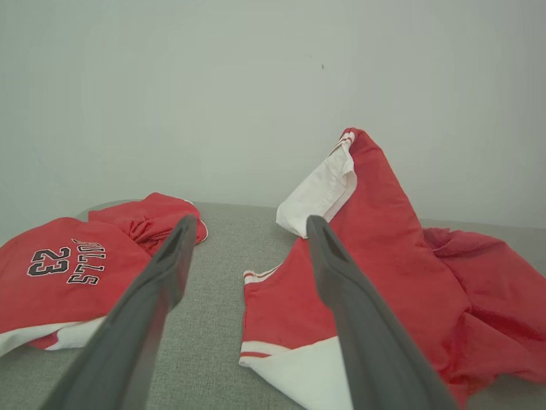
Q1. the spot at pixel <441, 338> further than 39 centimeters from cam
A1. No

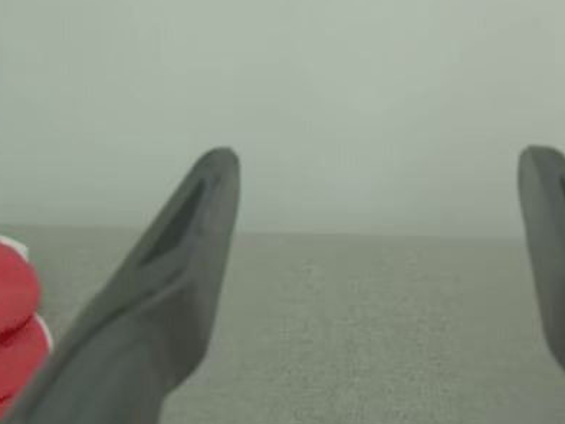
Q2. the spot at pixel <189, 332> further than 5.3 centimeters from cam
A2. Yes

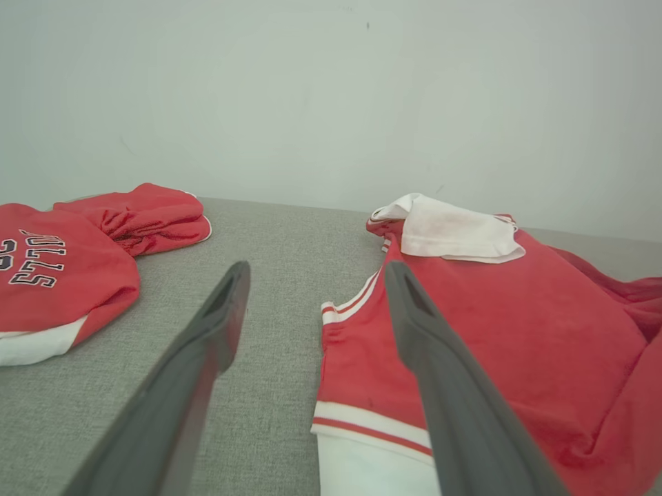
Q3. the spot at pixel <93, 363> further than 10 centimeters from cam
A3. Yes

